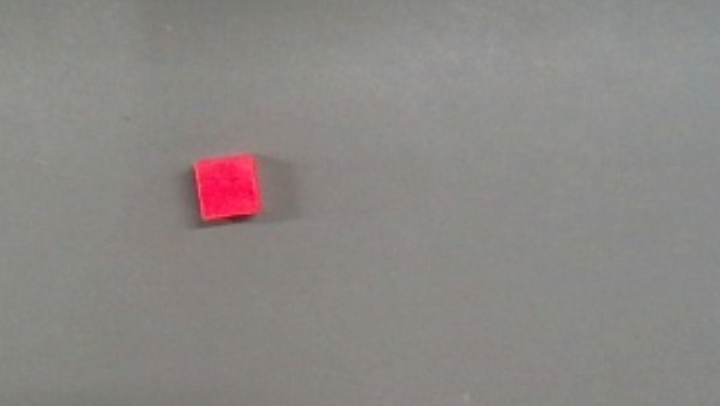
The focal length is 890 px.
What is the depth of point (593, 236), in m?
0.572
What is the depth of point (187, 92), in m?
0.558
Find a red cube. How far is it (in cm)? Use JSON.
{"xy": [226, 179], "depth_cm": 55.6}
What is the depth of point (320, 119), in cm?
56.1
